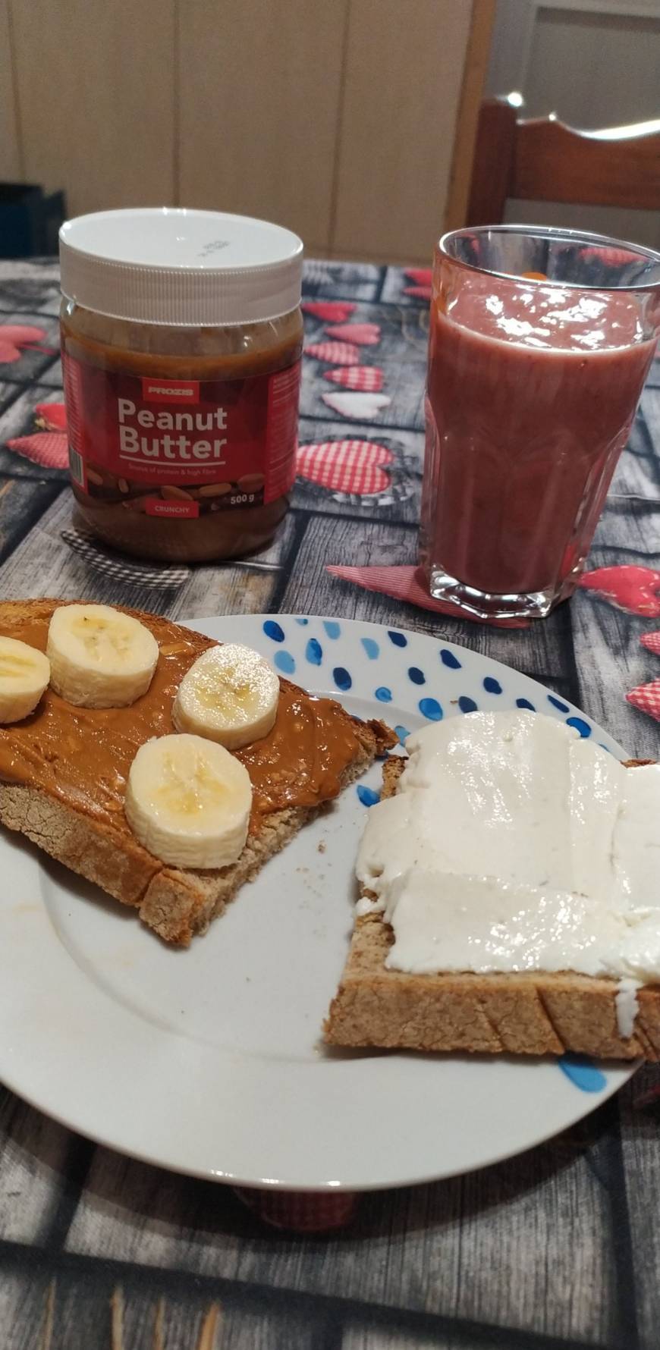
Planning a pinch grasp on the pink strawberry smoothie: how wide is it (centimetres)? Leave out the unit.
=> 6.8
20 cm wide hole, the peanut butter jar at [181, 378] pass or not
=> yes
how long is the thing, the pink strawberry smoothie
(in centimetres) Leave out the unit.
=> 10.6
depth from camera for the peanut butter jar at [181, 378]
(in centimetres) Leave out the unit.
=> 40.6
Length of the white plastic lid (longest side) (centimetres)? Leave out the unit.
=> 8.0
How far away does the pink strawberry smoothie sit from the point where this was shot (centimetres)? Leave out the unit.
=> 41.4
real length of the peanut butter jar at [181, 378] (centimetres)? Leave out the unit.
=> 11.9
